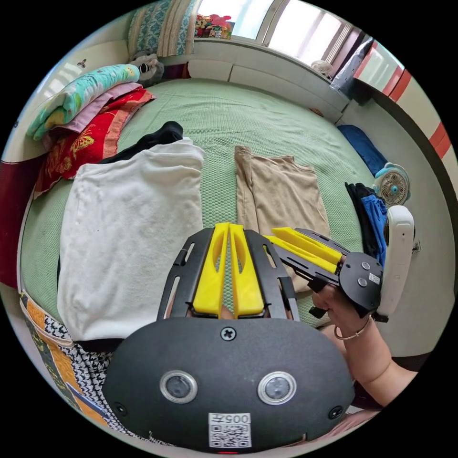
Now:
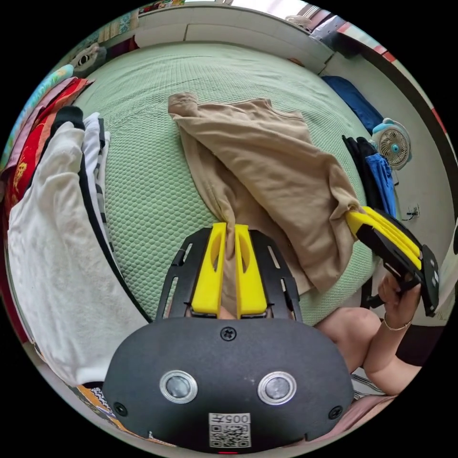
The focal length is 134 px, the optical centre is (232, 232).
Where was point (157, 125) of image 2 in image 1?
[224, 162]
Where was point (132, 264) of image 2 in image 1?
hidden
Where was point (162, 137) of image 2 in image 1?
[228, 171]
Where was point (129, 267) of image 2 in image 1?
hidden
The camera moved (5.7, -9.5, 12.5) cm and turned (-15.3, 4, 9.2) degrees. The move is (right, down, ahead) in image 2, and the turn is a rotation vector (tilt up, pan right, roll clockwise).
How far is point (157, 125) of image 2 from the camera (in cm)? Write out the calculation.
Match in image 1: (224, 162)
Lens distortion: too large to triangulate
Depth by eye ~ 19.1 cm
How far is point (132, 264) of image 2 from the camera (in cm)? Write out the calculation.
Match in image 1: hidden, so can't triangulate
Depth by eye ~ 16.9 cm
